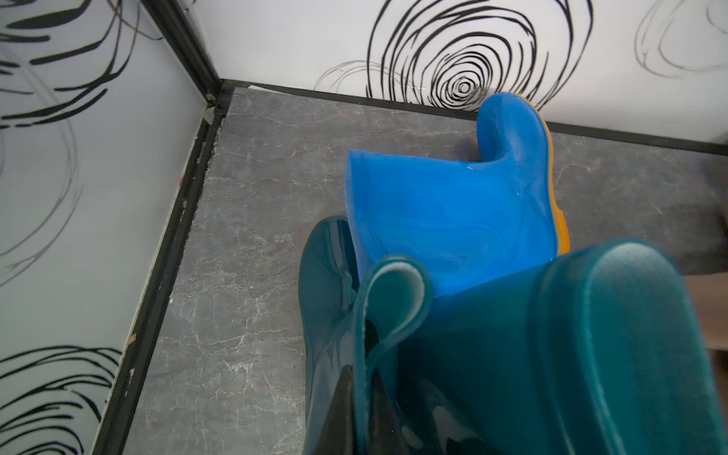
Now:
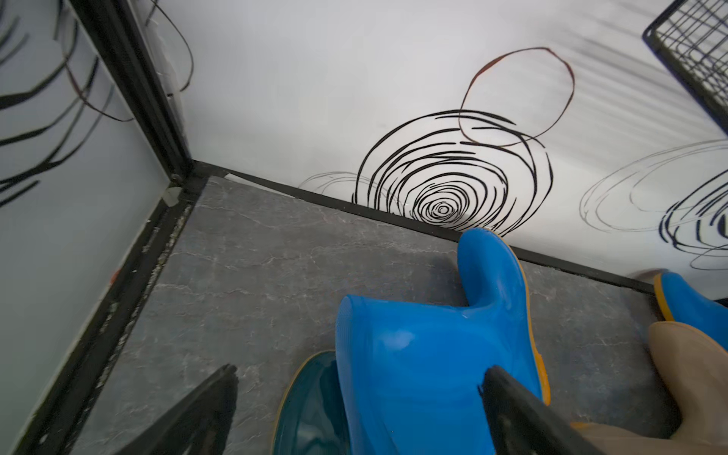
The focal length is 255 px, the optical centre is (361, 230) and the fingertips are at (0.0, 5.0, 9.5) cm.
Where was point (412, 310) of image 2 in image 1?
[412, 161]
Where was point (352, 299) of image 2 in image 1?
[352, 154]
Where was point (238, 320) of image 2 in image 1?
[272, 201]
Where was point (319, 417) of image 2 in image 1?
[332, 254]
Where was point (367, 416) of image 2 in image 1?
[360, 232]
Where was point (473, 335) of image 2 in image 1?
[478, 184]
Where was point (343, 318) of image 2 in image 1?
[346, 172]
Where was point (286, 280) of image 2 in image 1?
[308, 168]
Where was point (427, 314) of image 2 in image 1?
[428, 165]
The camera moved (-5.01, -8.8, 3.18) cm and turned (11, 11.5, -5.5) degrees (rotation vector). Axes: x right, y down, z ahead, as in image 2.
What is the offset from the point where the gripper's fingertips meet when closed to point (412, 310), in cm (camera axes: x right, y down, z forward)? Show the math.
Same point in image 1: (412, 161)
Lens distortion: small, but non-square pixels can throw off triangulation
Depth by eye: about 25.9 cm
Right of the camera: about 5.2 cm
Down from the camera: about 7.7 cm
From the fingertips = (right, down, depth) - fingertips = (5.2, 7.7, 25.9) - (0.0, 5.0, 9.5) = (5.2, 2.7, 16.4) cm
Would closing now pinch that exact spot? no
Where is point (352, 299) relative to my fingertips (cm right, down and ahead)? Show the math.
Same point in image 1: (352, 154)
Lens distortion: small, but non-square pixels can throw off triangulation
Depth by eye: about 23.9 cm
Right of the camera: about -0.9 cm
Down from the camera: about 6.1 cm
From the fingertips = (right, down, depth) - fingertips = (-0.9, 6.1, 23.9) - (0.0, 5.0, 9.5) = (-0.9, 1.1, 14.4) cm
Would closing now pinch that exact spot? no
